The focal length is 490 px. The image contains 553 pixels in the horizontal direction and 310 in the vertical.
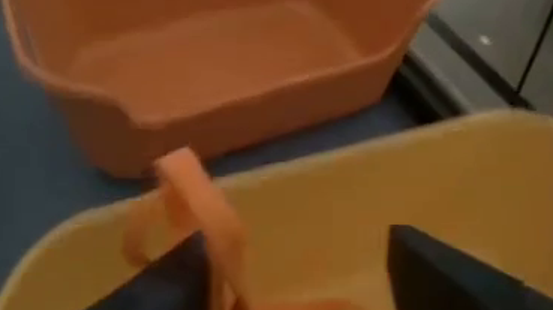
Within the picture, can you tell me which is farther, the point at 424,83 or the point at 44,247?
the point at 424,83

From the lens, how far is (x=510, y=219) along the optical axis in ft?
0.673

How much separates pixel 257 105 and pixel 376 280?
0.097 m

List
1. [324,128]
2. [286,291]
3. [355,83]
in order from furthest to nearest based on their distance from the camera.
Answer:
[324,128], [355,83], [286,291]

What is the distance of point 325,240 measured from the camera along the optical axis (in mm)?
190

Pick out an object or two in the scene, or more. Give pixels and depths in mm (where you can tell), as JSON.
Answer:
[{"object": "yellow-orange basket", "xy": [501, 202], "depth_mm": 203}, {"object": "orange rubber band", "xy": [182, 202]}]

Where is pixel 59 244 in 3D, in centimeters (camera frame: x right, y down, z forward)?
(-6.2, 2.6, 13.7)

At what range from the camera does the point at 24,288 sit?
12.9cm

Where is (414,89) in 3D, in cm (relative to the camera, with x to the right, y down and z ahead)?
(8.1, -3.9, 28.8)

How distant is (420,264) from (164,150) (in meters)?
0.161

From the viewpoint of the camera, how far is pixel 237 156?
262 millimetres

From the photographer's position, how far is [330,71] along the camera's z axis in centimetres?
23.8

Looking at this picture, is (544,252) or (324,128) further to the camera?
(324,128)

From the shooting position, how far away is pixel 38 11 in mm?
261

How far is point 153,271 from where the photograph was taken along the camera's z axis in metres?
0.078

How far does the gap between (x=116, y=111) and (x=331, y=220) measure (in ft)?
0.315

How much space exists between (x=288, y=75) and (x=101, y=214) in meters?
0.186

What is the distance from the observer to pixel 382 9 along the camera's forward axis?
0.939 ft
